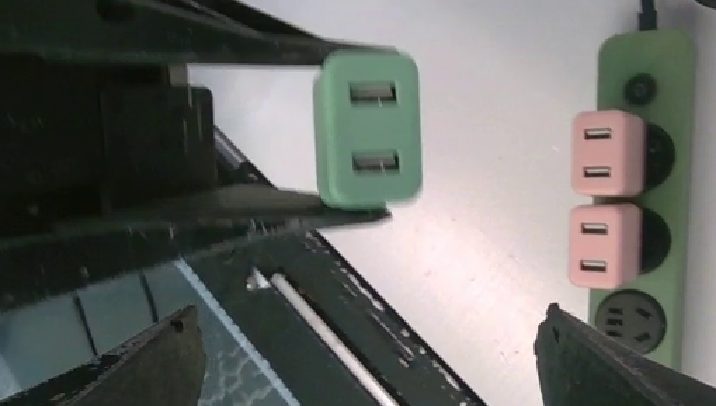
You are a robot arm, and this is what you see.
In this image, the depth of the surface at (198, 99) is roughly 22.8 cm.
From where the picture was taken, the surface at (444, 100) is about 41.6 cm away.
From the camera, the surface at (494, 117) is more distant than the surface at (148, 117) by 18.6 cm.
